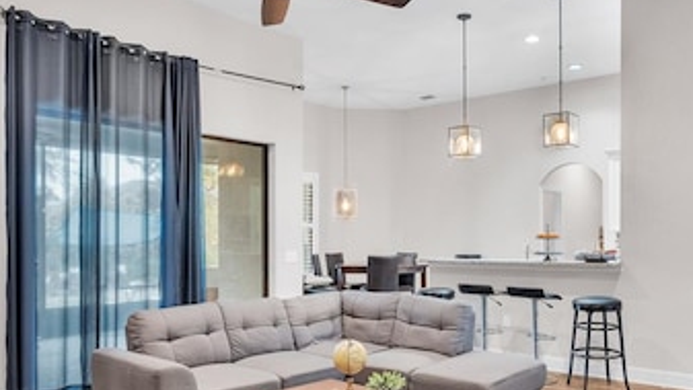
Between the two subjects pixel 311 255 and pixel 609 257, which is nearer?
pixel 609 257

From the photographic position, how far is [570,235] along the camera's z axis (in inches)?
347

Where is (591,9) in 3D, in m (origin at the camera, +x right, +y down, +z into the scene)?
(2.37, -1.78, 5.88)

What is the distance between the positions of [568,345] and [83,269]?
4309 mm

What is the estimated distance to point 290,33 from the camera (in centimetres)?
685

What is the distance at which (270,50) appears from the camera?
671 centimetres

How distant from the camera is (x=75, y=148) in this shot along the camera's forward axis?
5090mm

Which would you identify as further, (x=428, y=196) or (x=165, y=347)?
(x=428, y=196)

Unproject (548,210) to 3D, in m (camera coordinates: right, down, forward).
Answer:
(2.95, 0.23, 8.71)

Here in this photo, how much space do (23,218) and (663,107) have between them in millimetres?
5146

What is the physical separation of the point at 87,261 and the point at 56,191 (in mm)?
582

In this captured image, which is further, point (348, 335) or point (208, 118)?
point (208, 118)

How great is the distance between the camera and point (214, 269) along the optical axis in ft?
21.8

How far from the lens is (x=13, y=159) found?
15.8 feet

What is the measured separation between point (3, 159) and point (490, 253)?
21.2 feet

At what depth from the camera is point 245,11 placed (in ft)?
20.5

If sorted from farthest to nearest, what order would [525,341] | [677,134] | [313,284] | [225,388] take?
[313,284] → [525,341] → [677,134] → [225,388]

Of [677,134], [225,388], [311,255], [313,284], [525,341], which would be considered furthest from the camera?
[311,255]

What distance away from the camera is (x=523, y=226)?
8773 mm

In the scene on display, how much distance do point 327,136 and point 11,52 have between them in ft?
19.4

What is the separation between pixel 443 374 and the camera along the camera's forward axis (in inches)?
155

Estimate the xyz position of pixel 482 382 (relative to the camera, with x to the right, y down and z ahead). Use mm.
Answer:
(864, 1192, 3743)

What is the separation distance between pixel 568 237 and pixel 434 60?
3355 millimetres
